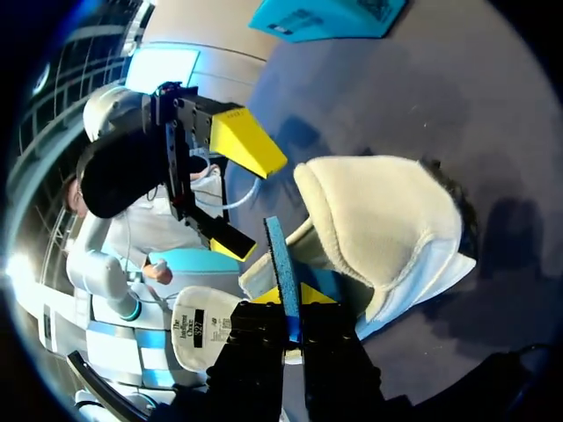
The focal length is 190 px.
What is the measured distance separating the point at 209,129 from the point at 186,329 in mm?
147

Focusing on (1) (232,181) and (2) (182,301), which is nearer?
(2) (182,301)

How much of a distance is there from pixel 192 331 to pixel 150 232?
0.794m

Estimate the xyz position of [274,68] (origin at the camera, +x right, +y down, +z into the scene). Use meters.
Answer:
(-0.059, -0.457, 0.435)

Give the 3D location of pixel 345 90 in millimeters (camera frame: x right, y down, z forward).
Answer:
(67, -166, 197)

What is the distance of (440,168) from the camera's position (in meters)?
0.107

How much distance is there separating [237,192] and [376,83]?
1.775 feet

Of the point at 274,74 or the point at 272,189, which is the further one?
the point at 274,74

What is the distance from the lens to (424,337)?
100 millimetres

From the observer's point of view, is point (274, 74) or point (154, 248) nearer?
point (274, 74)

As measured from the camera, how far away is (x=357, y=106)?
181 millimetres

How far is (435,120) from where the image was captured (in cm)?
10.5

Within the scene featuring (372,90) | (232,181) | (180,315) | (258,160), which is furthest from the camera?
(232,181)

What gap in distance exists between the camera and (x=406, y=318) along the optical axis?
4.71 inches

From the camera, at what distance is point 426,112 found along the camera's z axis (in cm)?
11.1

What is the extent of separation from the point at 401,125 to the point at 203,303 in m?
0.234

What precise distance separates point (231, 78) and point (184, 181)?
176.1 centimetres

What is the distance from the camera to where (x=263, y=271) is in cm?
12.1

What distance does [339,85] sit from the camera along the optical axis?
0.673 feet

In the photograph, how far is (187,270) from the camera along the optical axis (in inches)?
82.79

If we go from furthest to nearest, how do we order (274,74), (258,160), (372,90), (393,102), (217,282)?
(217,282) > (274,74) > (372,90) > (393,102) > (258,160)

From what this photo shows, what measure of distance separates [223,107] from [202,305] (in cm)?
14.4

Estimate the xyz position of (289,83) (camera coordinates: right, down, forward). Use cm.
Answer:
(-0.9, -29.8, 33.7)
